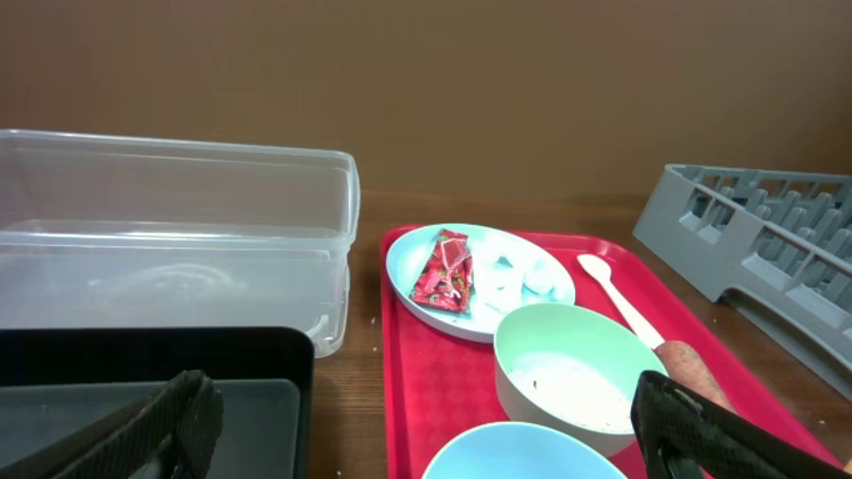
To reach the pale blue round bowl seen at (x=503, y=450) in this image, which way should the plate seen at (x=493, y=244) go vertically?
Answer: down
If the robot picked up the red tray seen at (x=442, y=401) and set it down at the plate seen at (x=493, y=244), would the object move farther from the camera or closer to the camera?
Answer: farther
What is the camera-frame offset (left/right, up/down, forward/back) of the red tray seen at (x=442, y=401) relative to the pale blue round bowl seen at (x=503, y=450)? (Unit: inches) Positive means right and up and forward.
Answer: (-1.2, 0.1, 2.7)
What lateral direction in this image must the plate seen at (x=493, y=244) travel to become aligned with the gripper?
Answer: left
